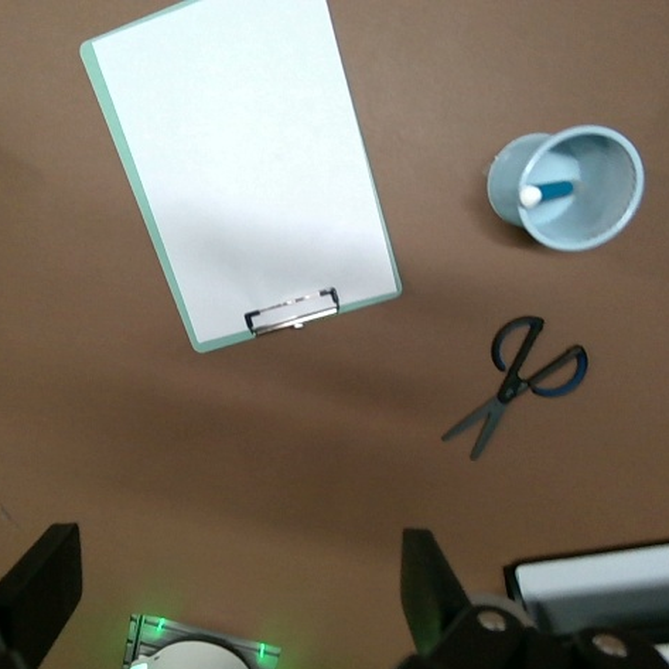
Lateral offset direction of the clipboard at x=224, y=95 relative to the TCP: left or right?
Horizontally, the clipboard at x=224, y=95 is offset from the gripper to the left.
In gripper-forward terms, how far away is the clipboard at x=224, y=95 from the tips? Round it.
The forward distance from the fingertips along the gripper's axis to the clipboard at x=224, y=95 is 36 centimeters.
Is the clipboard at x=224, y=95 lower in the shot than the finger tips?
No.
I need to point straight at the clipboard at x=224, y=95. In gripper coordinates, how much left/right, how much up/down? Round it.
The alignment correction needed for the clipboard at x=224, y=95 in the gripper frame is 4 centimeters to the left and 24 centimeters up.
